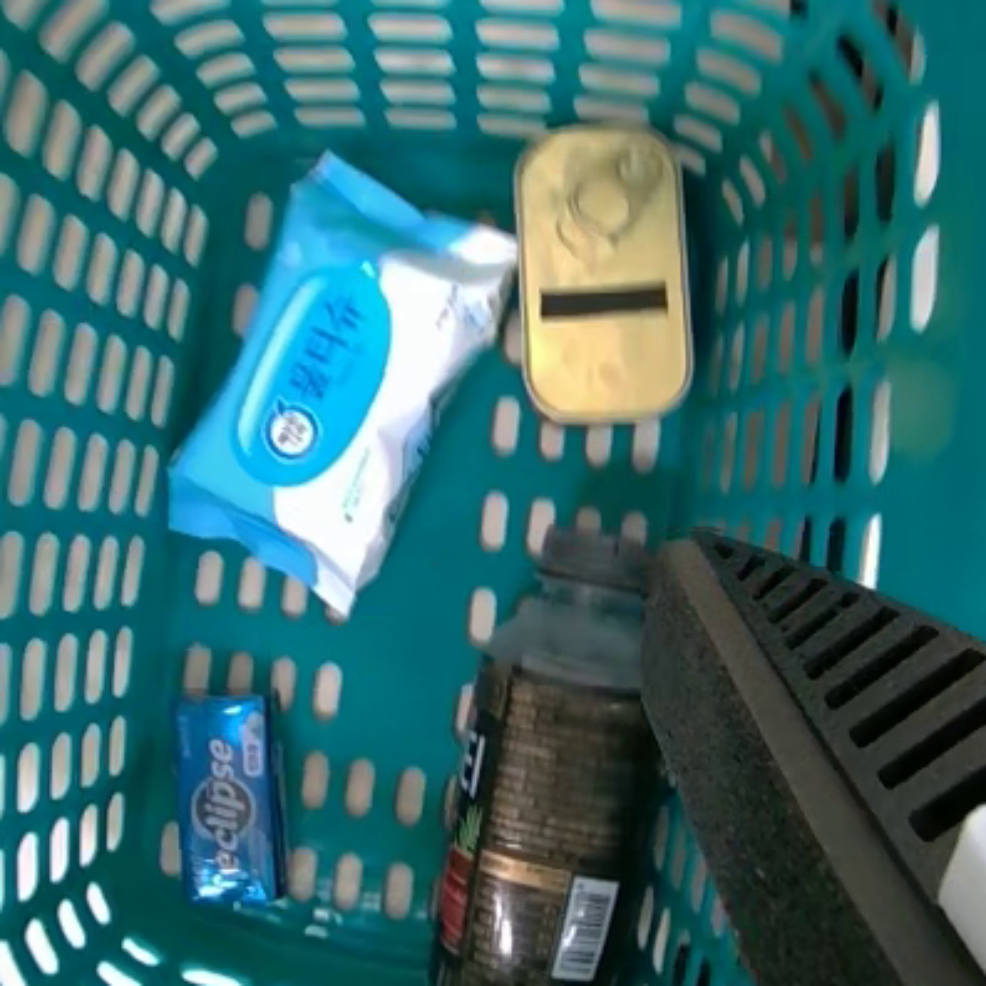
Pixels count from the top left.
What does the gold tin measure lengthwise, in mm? Around 103 millimeters long.
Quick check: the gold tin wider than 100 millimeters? No.
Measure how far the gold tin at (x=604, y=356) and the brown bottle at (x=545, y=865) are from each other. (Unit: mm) My estimate is 165 millimeters.
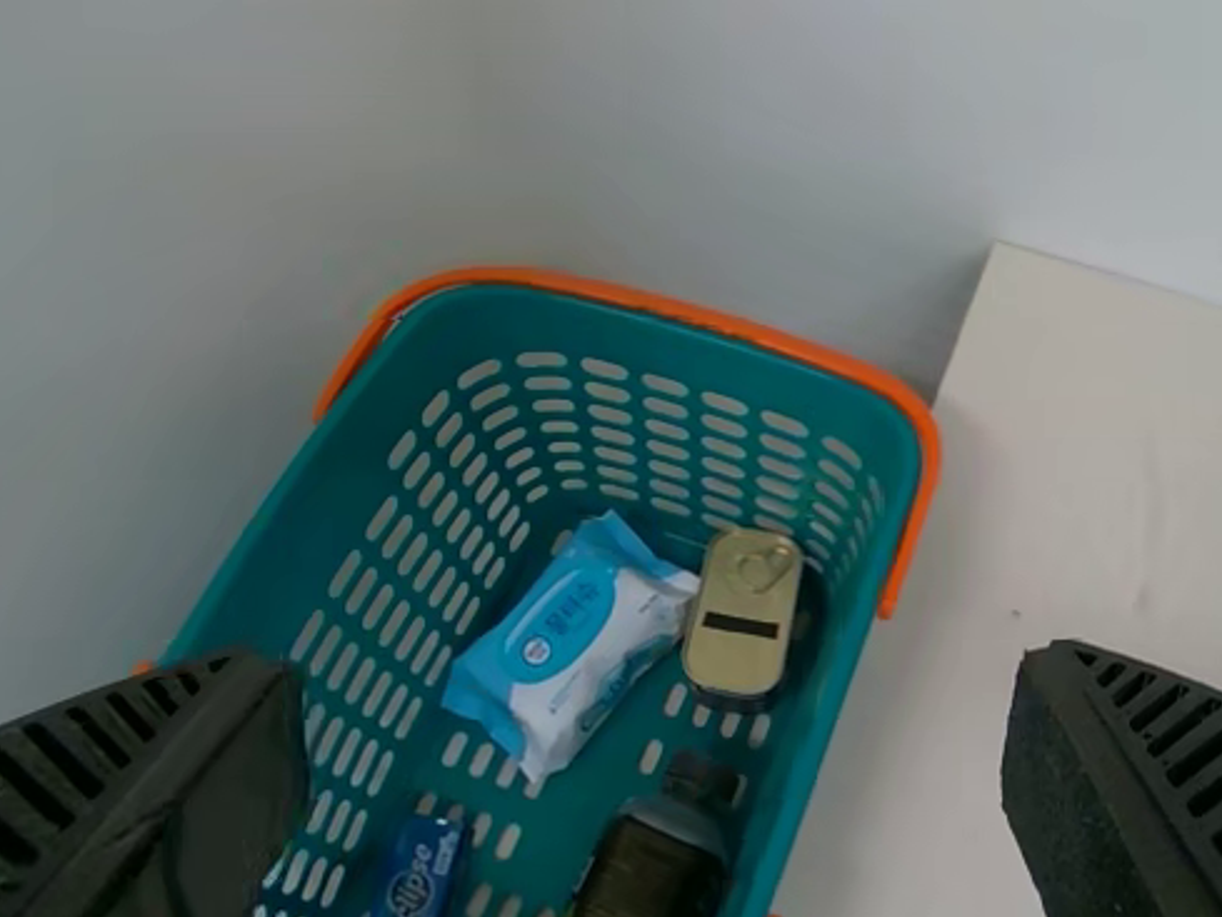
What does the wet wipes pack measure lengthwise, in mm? Around 141 millimeters long.
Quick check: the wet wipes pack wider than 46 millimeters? Yes.
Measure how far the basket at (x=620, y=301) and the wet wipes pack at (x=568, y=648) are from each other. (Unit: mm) My estimate is 188 millimeters.
